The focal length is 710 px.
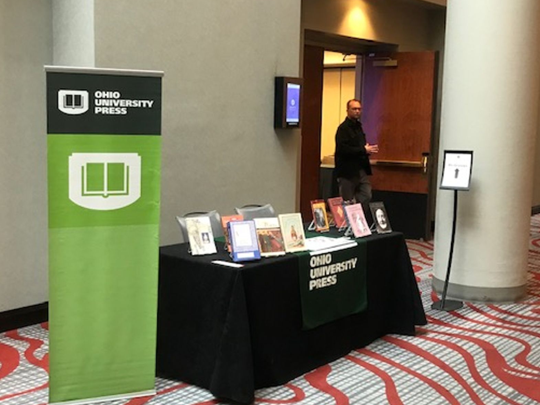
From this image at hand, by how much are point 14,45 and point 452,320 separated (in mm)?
3872

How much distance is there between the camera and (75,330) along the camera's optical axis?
364cm

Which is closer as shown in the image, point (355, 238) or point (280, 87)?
point (355, 238)

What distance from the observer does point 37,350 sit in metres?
4.65

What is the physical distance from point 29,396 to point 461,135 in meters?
3.98

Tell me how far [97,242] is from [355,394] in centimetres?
168

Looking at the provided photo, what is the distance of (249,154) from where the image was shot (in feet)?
21.0

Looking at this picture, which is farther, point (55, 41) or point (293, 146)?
point (293, 146)

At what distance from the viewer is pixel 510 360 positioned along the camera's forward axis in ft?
15.6

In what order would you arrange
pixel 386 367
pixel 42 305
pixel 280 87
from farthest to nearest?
pixel 280 87
pixel 42 305
pixel 386 367

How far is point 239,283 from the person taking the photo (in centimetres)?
372

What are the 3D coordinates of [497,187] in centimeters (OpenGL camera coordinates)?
(188, 12, -594)

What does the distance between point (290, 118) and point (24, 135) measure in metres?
2.53

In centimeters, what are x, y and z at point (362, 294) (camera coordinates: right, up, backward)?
(61, -61, -470)

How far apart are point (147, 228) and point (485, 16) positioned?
3.58 metres

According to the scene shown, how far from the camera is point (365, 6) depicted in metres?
9.00

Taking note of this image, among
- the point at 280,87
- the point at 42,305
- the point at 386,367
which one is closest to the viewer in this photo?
the point at 386,367

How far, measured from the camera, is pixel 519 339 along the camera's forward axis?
520 centimetres

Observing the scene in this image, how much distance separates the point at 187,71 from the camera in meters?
5.72

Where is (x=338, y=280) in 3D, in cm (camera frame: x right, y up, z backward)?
(43, -49, -446)

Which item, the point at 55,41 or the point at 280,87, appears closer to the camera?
the point at 55,41

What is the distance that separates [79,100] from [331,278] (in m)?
1.86

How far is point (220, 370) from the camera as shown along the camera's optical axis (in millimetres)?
3769
